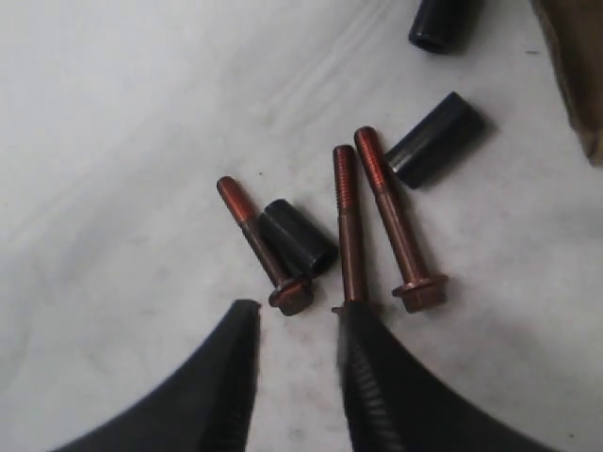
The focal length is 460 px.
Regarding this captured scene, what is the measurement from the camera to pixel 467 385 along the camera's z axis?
16.6 centimetres

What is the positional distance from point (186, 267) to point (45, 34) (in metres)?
0.206

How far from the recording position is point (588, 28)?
0.154 metres

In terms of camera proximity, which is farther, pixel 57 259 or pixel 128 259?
pixel 57 259

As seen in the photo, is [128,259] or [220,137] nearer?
[220,137]

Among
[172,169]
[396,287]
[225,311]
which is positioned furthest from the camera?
[172,169]

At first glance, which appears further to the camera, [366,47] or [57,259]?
[57,259]

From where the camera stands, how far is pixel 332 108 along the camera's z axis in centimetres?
20.2

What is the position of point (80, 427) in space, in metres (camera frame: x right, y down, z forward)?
(-0.129, 0.129, 0.269)

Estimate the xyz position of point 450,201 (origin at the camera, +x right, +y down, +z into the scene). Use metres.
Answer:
(0.056, -0.001, 0.174)

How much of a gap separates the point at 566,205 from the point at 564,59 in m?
0.049

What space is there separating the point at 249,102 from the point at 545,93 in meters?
0.129

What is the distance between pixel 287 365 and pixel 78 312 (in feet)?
0.486

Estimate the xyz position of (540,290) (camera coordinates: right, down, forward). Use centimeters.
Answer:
(8.0, 2.9, 15.7)

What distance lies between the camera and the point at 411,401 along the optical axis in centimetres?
7.3

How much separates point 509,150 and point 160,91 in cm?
18.4

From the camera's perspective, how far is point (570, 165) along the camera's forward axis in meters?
0.155

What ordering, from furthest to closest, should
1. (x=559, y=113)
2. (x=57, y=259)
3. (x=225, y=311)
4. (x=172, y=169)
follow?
(x=57, y=259), (x=172, y=169), (x=225, y=311), (x=559, y=113)

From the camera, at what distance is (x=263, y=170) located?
8.59 inches

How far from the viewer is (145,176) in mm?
258

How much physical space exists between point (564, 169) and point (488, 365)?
0.238ft

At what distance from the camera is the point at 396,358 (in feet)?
0.287

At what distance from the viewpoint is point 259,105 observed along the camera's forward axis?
22.2 cm
